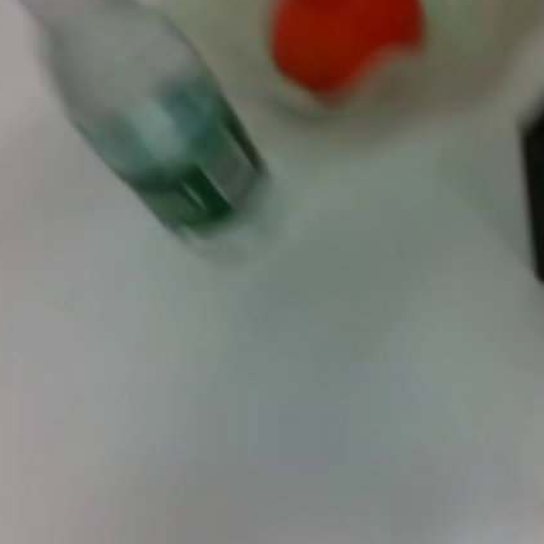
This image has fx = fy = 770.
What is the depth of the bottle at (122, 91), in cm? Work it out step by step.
Real size ≈ 5.7 cm
Opposite edges: (76, 125), (189, 42)
Apparent size = √((189 − 76)² + (125 − 42)²) = 140 px
Distance from the camera = focal length × real size ÷ apparent size = 770 × 5.7 ÷ 140 = 31.4 cm
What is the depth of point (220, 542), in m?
0.32
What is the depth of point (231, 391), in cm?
35.5
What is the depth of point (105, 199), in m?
0.44
